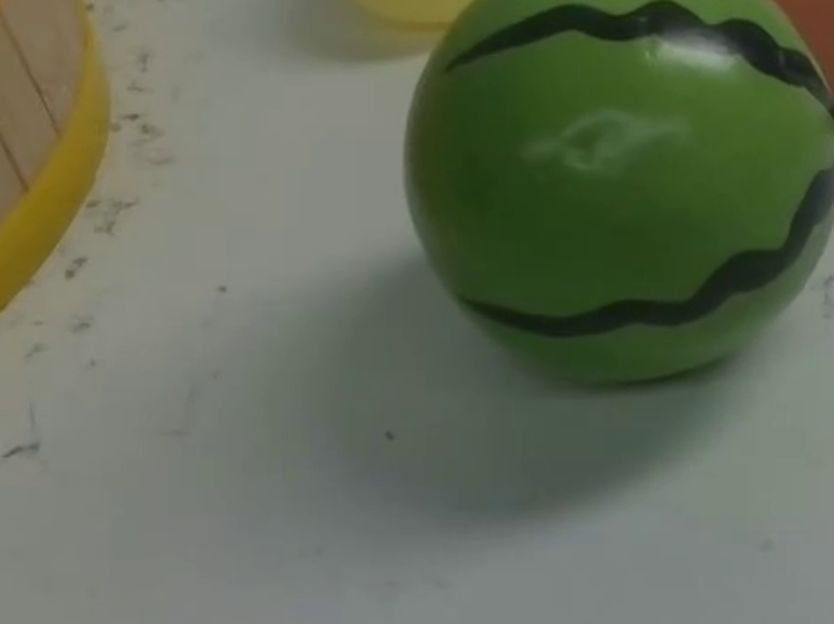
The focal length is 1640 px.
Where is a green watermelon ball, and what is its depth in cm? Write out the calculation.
Position in the image: (626, 114)
Opposite edges: (469, 6), (777, 314)
Size in pixels = √((777 − 469)² + (314 − 6)²) = 436 px
Actual size ≈ 7.3 cm
Distance = focal length × actual size / size in pixels = 1640 × 7.3 / 436 = 27.5 cm
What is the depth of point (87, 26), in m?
0.401
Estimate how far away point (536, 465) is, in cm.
29.4
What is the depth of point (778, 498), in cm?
27.9
